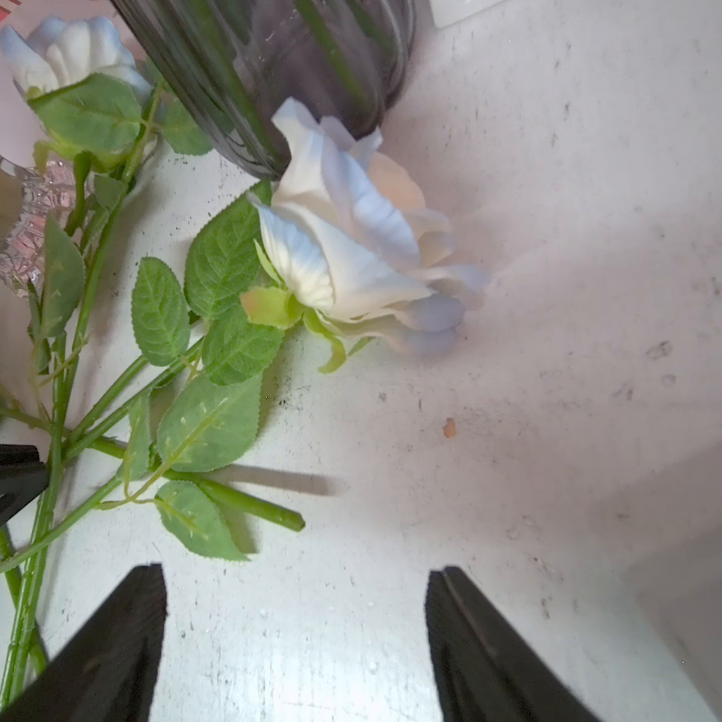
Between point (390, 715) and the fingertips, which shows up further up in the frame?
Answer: the fingertips
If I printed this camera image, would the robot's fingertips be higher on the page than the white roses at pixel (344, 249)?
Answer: no
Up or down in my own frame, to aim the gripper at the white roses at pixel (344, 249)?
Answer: up
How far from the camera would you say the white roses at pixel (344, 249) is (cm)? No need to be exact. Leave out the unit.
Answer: 12
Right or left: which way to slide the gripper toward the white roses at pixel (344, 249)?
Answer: right
